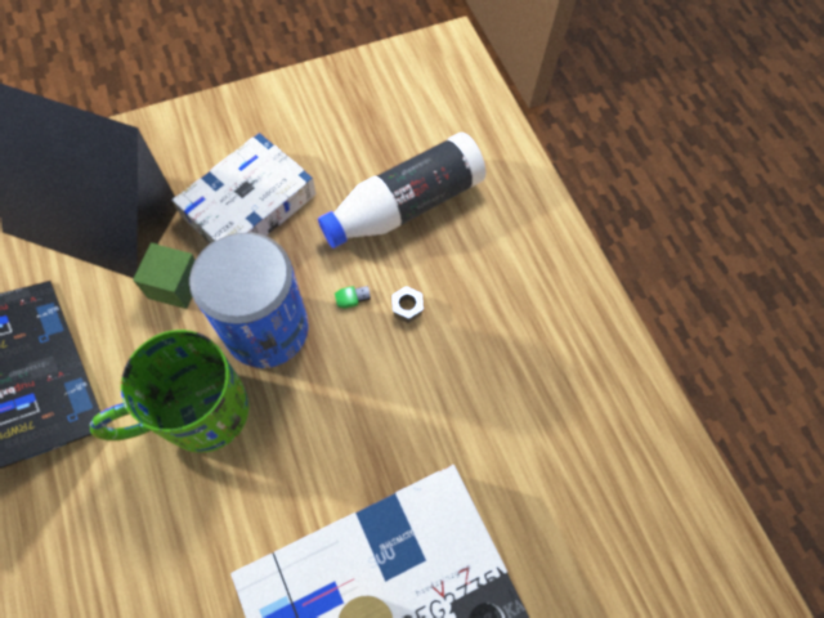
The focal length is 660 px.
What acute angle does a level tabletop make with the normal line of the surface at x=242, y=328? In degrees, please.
1°
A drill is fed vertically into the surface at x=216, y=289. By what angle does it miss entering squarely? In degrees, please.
0°
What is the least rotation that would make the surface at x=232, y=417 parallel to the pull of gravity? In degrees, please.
1°
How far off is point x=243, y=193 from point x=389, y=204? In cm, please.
13.5 cm
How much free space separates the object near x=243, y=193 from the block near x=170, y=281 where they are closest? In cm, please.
2.4 cm
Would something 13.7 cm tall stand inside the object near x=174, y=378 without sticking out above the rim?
No
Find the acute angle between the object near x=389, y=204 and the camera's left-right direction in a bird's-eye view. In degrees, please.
32°
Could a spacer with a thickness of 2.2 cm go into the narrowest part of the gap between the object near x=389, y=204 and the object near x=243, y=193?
Yes
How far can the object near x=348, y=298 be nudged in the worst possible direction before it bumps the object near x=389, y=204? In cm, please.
3.7 cm
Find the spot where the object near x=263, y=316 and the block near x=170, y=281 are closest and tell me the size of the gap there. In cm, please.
3.7 cm
